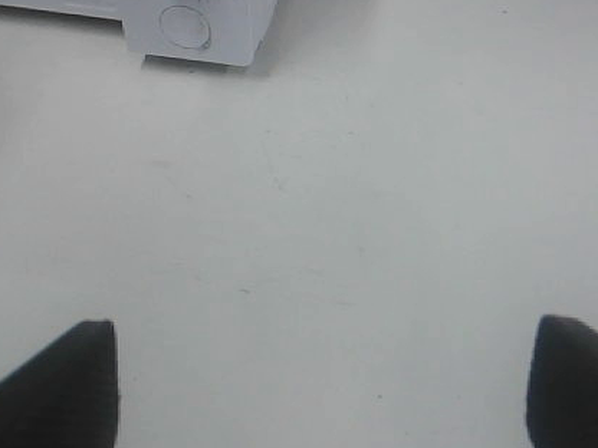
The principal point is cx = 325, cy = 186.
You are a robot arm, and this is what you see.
Prompt: Determine the vector, in millimetres, from the camera's origin to the round button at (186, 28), with components along x right, y down, z forward.
Response: -97, -109, 501

